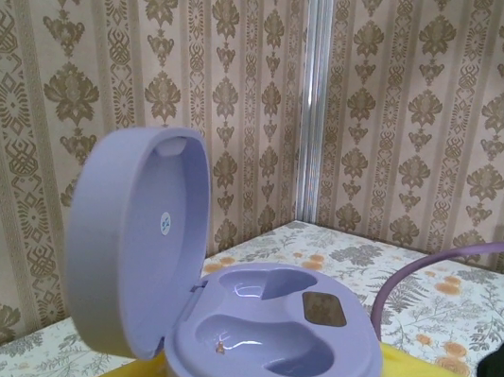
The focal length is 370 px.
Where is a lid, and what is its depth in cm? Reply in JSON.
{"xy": [137, 233], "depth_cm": 6.7}
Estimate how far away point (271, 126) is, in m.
0.811
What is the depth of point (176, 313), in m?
0.076
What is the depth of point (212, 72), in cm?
64.0
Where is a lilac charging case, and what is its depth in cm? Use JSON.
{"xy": [269, 345], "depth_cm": 7.1}
